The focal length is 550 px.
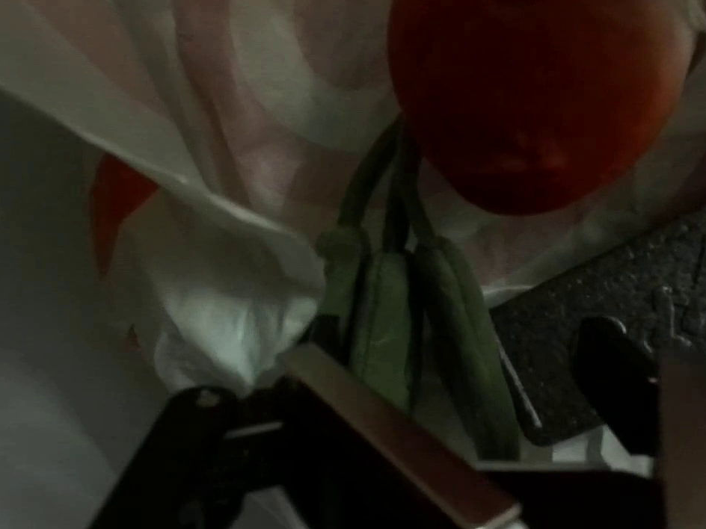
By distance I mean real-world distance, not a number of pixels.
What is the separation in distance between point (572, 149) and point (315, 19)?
0.099 meters

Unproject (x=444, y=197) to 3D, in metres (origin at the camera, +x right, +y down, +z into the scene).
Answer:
(0.034, -0.025, 0.205)

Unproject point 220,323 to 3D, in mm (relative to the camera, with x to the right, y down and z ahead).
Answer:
(-42, 19, 174)

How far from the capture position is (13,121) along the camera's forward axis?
0.213 meters

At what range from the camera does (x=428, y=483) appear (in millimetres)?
80

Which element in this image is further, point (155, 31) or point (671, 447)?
point (155, 31)

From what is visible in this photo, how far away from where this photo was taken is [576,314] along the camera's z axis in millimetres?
187

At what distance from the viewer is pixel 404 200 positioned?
0.171m

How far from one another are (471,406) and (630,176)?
101 mm

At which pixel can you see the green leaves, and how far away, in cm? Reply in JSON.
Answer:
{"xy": [386, 323], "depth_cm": 16.4}

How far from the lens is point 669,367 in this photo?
12.9 centimetres

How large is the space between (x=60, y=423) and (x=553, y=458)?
9.40 inches

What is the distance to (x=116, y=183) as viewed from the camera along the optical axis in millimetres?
175

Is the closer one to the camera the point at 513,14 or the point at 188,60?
the point at 513,14

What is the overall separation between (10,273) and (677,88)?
25.9 centimetres

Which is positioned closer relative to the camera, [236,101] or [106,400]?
[236,101]

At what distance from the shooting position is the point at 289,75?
19.0cm

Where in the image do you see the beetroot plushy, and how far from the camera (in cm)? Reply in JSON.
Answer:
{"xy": [537, 107], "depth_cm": 12.5}

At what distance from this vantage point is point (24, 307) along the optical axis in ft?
0.827
